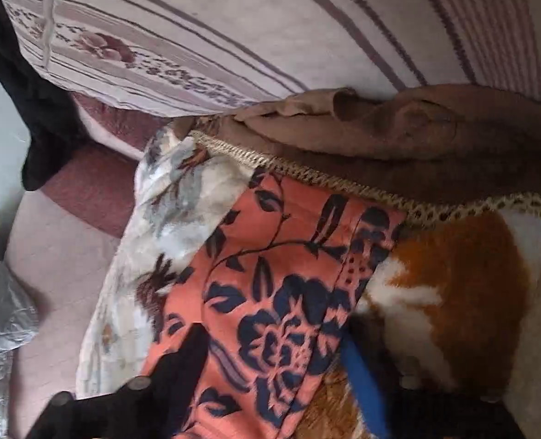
### Tell me the distance from the viewpoint to the striped cushion near (267,13).
[a] 150 millimeters
[b] 101 millimeters
[b] 101 millimeters

### Along the viewing direction, how far away is the point at (232,44)?
[a] 134 millimeters
[b] 220 millimeters
[c] 362 millimeters
[a] 134 millimeters

### What distance separates the point at (161,78) from the camera?
[a] 348 millimeters
[b] 108 millimeters
[c] 60 millimeters
[d] 194 millimeters
[d] 194 millimeters

